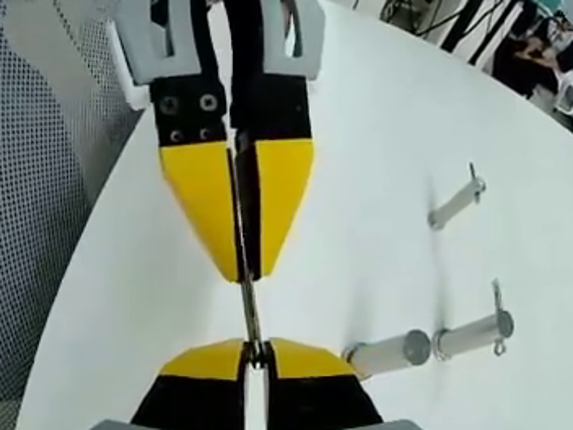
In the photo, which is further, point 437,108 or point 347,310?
point 437,108

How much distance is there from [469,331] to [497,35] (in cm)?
216.8

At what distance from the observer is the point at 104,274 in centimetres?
18.8

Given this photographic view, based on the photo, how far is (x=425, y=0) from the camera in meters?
1.89

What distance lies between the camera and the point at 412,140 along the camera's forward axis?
338mm

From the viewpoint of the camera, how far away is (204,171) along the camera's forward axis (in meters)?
0.10

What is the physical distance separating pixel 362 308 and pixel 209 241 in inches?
6.24

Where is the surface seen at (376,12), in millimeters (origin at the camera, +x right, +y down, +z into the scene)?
(562, -1144, 1699)

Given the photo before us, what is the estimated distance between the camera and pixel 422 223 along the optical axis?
285 mm

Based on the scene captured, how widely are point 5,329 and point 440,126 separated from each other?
45.3 cm

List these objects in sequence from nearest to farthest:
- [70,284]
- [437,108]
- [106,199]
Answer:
1. [70,284]
2. [106,199]
3. [437,108]

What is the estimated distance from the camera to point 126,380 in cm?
16.3

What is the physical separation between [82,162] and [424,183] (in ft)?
0.98

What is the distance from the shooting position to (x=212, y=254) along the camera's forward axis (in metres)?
0.11

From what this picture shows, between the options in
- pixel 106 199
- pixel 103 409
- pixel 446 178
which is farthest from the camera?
pixel 446 178

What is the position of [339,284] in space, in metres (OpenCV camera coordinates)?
(0.037, 0.048, 0.234)

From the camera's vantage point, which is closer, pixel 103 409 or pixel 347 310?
pixel 103 409

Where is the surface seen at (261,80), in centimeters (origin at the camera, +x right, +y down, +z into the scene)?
(-0.8, -4.4, 10.8)

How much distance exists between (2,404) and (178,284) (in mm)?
151

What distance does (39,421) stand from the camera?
0.431 ft

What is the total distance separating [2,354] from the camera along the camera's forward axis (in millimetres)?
148

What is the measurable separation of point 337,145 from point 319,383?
0.795 feet

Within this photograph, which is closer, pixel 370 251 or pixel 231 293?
pixel 231 293
